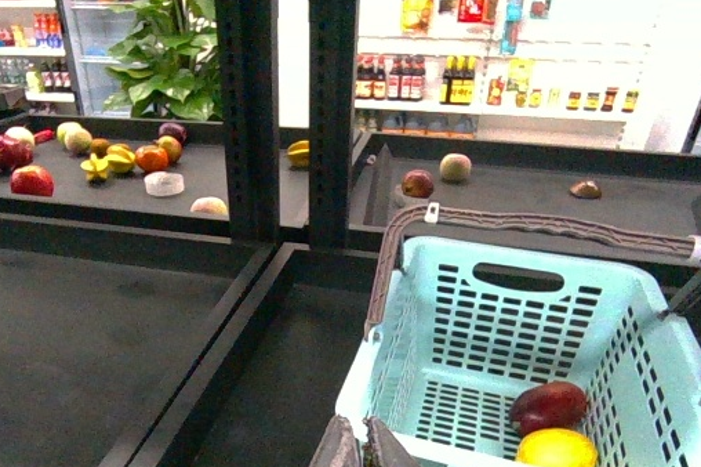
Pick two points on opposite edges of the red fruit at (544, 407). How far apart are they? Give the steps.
True span ≈ 9.4 cm
Endpoints: (510, 413), (587, 400)
Span in pixels = √((587 - 510)² + (413 - 400)²) = 78 px
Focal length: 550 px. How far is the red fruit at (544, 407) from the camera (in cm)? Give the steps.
Distance = focal length · true span / span in pixels = 550 · 9.4 / 78 = 66.3 cm
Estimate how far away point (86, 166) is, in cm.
146.7
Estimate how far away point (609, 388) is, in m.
0.612
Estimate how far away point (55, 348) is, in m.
0.822
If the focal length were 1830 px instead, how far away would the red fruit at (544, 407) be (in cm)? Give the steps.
Distance = focal length · true span / span in pixels = 1830 · 9.4 / 78 = 220.5 cm
